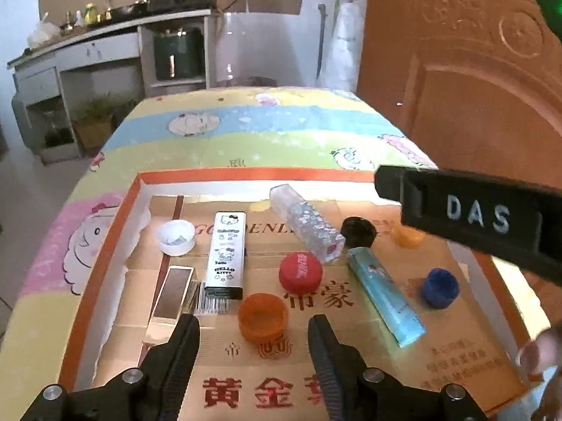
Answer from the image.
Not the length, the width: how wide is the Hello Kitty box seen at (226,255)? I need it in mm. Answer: ~25 mm
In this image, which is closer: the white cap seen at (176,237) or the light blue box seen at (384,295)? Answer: the light blue box
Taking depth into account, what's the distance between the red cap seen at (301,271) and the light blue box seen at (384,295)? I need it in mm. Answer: ~59 mm
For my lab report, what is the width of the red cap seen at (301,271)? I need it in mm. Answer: ~30 mm
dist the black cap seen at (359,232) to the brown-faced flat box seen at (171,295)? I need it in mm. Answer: ~150 mm
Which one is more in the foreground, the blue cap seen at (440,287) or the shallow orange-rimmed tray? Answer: the blue cap
